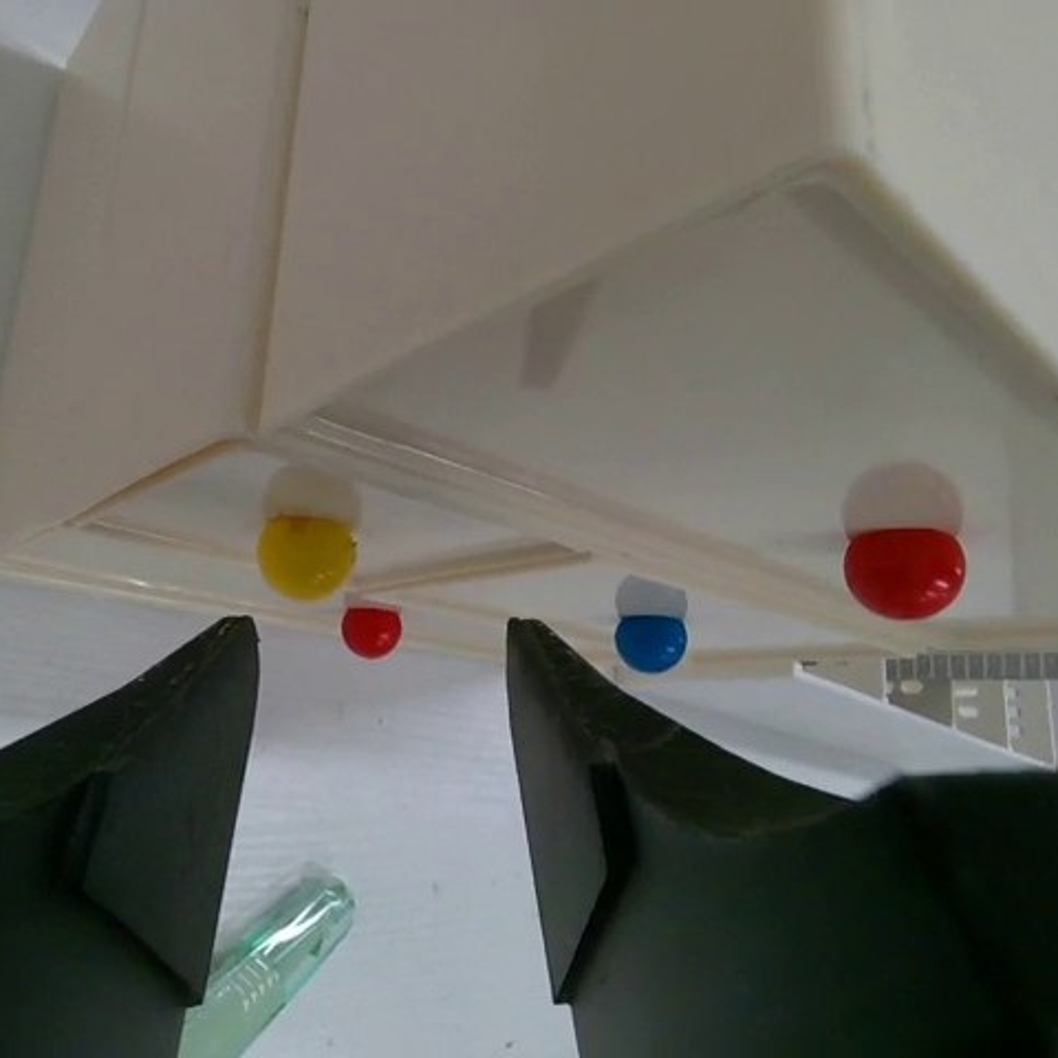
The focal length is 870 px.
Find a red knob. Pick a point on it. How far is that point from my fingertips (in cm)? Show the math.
Where the fingertips would meet: at (375, 635), depth ≈ 14.9 cm
Red knob: at (371, 631), depth ≈ 26.8 cm
Forward = object depth - fingertip depth = 26.8 - 14.9 = 11.9 cm
Right of the fingertips ≈ -0.6 cm
Down from the fingertips ≈ 1.2 cm
Straight-line distance = √(forward² + right² + down²) = √(11.9² + (-0.6)² + 1.2²) = 12.0 cm
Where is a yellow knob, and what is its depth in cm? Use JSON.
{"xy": [305, 554], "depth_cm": 16.3}
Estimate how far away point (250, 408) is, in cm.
11.3
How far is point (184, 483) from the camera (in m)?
0.142
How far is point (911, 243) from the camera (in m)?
0.065
